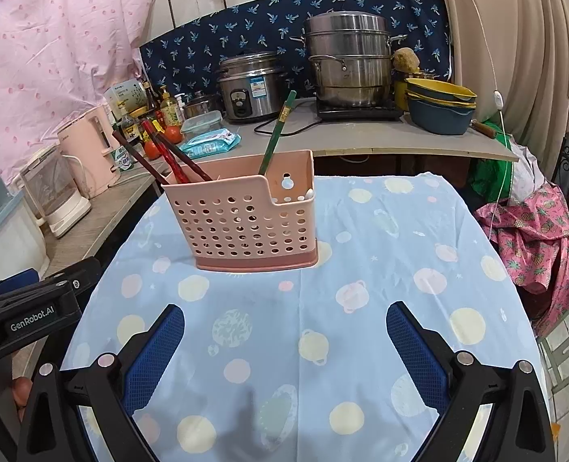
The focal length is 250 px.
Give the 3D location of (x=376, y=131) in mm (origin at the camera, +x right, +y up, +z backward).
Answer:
(261, 287, -645)

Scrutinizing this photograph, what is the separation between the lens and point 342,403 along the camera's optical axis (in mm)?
199

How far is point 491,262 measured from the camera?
0.937ft

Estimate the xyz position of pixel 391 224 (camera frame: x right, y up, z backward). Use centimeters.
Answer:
(17.3, 1.1, -38.3)

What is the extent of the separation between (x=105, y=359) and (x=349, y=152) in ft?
1.983

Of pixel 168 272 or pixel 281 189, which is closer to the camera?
pixel 281 189

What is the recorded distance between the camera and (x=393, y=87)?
2.542 ft

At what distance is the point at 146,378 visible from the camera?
0.066 meters

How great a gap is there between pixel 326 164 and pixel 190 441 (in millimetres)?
627

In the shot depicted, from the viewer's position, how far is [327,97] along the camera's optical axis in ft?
2.382

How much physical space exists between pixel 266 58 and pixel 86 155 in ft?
2.169

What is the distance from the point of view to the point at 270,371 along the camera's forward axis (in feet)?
0.774

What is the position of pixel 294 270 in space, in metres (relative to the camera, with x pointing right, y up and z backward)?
(0.014, -0.054, -0.341)

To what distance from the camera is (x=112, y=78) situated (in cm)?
77.9

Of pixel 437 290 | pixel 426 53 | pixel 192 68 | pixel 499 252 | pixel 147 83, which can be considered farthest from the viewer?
pixel 192 68

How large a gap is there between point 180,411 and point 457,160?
0.889m

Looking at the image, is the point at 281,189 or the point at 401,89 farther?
the point at 401,89

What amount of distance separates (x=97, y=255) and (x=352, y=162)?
2.134 feet

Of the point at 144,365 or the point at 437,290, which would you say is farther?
the point at 437,290

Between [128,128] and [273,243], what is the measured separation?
0.894m

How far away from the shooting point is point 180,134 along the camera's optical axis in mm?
847

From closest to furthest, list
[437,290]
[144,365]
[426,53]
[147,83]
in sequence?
[144,365] < [437,290] < [426,53] < [147,83]

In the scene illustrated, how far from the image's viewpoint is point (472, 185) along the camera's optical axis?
705 mm
